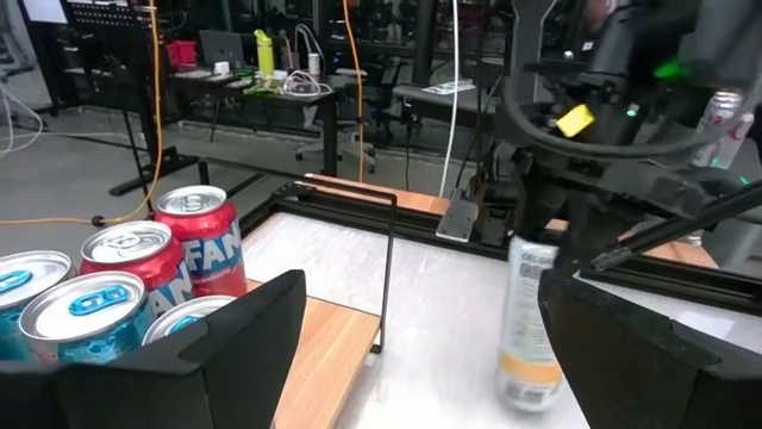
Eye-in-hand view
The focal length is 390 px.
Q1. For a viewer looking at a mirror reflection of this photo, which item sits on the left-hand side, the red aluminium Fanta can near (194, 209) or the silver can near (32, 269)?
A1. The red aluminium Fanta can

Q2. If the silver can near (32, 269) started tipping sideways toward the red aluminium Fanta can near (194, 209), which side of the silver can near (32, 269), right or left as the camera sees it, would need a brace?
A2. Right

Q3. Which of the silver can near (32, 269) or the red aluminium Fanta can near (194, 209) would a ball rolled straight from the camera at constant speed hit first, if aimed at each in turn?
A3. The silver can

